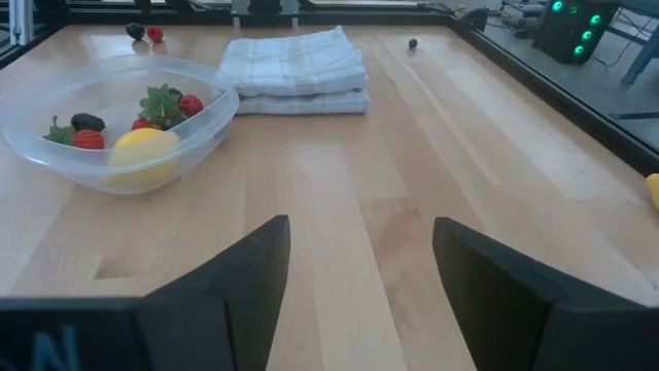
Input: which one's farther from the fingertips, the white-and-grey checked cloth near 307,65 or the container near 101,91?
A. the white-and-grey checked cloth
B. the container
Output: B
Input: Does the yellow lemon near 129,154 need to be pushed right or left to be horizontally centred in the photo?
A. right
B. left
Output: A
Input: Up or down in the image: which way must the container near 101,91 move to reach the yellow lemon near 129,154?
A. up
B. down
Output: B
